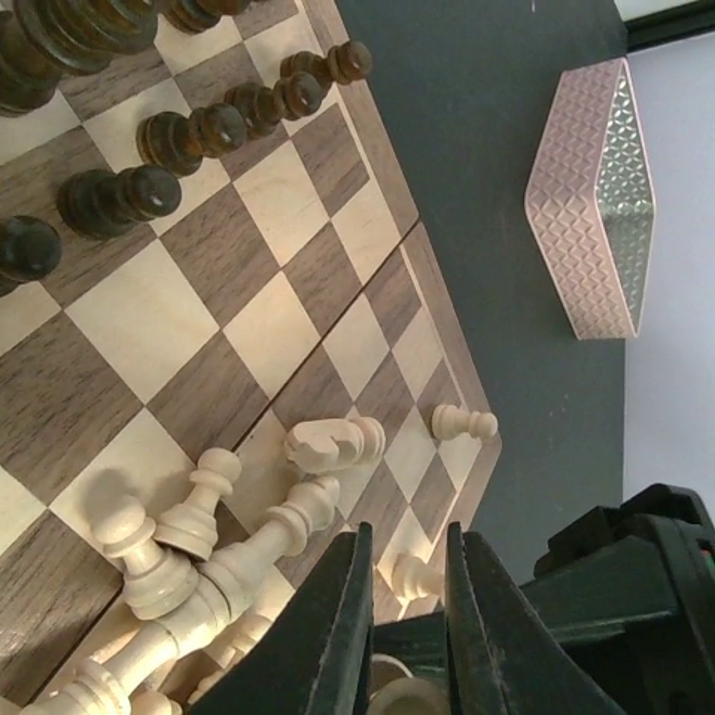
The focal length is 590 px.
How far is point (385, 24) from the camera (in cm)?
27.2
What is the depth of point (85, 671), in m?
0.121
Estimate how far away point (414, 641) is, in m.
0.121
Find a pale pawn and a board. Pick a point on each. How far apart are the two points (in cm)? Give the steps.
Pale pawn: at (188, 525), depth ≈ 13.9 cm
Board: at (280, 304), depth ≈ 18.2 cm
Difference across the image ≈ 5.8 cm
Depth difference = 18.2 − 13.9 = 4.3 cm
Distance = √(difference across the image² + depth difference²) = √(5.8² + 4.3²) = 7.2 cm
